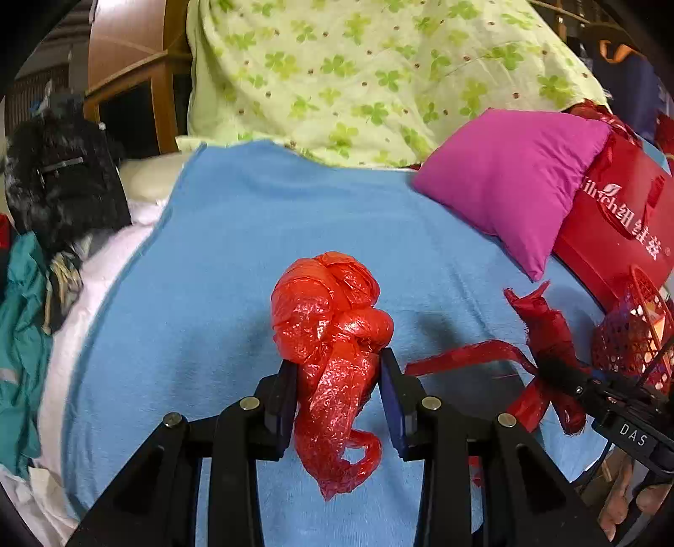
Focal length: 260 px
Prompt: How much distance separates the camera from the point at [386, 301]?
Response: 30.3 cm.

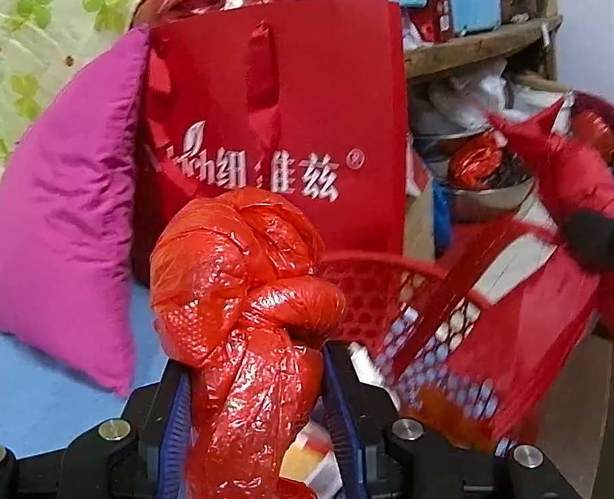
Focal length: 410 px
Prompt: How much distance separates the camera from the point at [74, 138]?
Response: 36.7 cm.

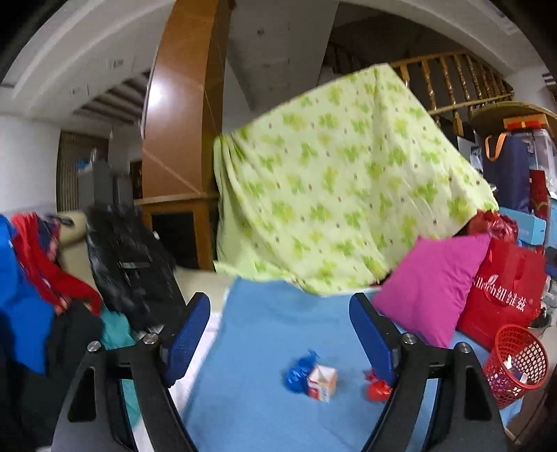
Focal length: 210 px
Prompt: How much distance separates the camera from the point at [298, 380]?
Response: 39.3 cm.

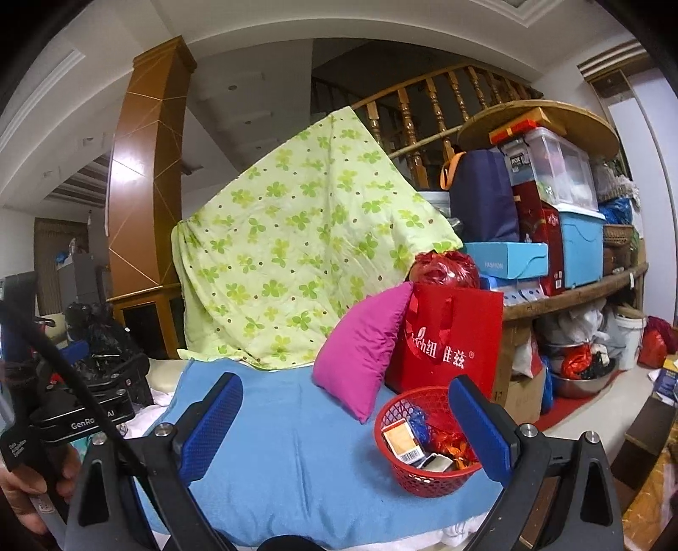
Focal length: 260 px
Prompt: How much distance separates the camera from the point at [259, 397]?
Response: 82.3 cm.

